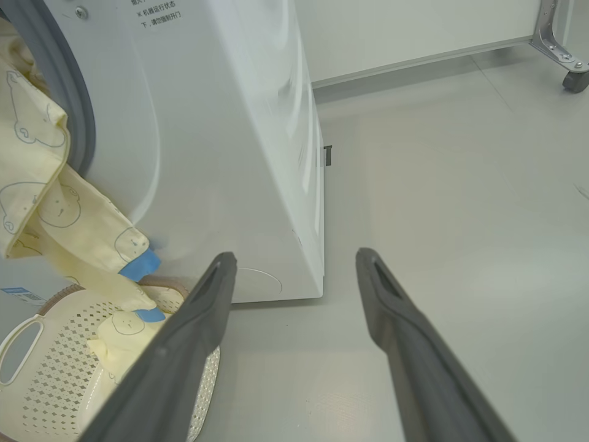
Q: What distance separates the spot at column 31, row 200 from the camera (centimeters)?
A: 31.2 cm
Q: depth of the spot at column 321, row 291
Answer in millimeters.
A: 497 mm
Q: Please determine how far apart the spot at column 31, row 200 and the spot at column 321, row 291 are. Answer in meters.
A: 0.393 m
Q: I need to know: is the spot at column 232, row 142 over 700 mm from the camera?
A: no
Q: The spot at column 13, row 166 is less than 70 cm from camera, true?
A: yes
